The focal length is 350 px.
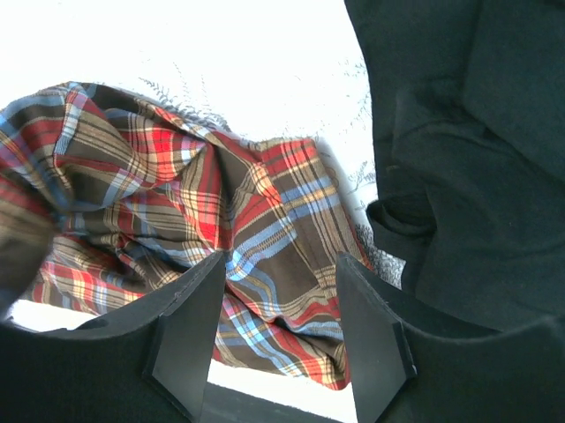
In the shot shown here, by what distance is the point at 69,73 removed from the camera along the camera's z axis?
13.01 inches

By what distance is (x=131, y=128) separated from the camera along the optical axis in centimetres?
28.2

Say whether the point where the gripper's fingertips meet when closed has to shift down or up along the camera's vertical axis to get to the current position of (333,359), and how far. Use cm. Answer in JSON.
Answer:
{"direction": "down", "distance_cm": 10.8}

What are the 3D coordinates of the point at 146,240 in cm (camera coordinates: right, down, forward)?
(-14.5, 2.6, 36.8)

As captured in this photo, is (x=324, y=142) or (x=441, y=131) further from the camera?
(x=324, y=142)

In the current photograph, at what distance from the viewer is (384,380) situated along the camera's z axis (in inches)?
3.05

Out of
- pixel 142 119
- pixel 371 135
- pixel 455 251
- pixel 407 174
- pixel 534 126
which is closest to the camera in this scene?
pixel 534 126

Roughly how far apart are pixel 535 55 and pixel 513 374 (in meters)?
0.12

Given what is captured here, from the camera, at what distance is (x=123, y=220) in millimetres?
372

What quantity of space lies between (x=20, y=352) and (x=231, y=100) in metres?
0.24

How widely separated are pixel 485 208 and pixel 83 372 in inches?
5.50

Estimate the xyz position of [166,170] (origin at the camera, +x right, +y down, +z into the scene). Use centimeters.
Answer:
(-9.4, -3.7, 28.1)

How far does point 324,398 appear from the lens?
0.37 meters

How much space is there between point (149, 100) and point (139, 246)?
0.16 metres

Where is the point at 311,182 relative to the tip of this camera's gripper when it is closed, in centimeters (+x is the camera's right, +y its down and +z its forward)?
(2.0, -4.0, 7.8)

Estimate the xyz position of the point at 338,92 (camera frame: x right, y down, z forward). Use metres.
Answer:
(0.036, -0.079, 0.222)

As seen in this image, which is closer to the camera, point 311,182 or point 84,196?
point 311,182

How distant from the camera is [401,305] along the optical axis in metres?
0.09

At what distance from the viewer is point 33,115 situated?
261mm

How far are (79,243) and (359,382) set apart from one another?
386 mm

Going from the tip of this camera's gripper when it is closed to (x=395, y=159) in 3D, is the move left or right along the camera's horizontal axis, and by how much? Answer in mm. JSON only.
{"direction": "right", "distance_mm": 50}

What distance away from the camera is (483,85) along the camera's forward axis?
0.13 m

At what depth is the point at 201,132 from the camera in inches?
10.19

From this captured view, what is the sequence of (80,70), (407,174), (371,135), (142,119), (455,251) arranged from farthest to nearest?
(80,70) > (142,119) > (371,135) > (407,174) > (455,251)

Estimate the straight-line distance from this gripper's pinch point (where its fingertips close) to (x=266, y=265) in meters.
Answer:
0.12

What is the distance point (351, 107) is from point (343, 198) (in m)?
0.07

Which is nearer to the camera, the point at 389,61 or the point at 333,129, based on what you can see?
the point at 389,61
